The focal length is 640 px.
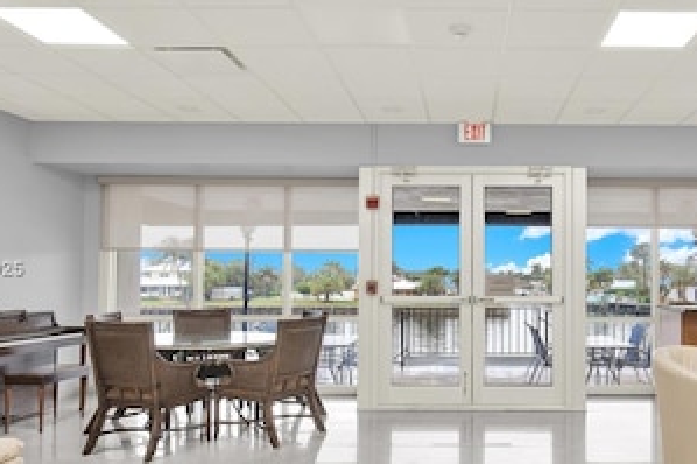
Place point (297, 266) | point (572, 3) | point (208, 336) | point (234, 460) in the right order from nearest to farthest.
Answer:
point (572, 3) → point (234, 460) → point (208, 336) → point (297, 266)

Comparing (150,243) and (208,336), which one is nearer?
(208,336)

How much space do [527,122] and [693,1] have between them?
2920mm

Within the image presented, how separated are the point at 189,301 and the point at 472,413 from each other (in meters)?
3.73

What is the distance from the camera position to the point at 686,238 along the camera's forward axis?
22.8ft

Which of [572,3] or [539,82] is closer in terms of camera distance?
[572,3]

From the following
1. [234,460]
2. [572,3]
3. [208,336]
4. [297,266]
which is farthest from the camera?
[297,266]

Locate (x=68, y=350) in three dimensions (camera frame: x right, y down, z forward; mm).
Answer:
(-3218, 1450, 8306)

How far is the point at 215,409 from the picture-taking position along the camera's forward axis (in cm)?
584

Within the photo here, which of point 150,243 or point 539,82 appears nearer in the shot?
point 539,82

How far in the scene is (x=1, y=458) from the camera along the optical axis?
8.89 feet

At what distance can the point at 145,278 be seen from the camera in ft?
27.1

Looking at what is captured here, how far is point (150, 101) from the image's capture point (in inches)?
245

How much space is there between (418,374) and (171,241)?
340cm

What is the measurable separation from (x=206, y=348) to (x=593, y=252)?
4.46m

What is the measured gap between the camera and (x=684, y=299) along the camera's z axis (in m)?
6.91

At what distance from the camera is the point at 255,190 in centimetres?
789

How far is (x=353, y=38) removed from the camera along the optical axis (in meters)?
4.36

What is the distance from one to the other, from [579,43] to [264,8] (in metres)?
2.01

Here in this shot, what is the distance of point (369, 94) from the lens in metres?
5.63

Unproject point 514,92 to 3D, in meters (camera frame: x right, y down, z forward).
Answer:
(1.43, -1.18, 5.33)

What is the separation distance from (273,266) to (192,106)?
2311mm

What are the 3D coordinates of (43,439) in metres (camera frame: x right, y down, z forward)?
(-2.46, 1.75, 5.80)
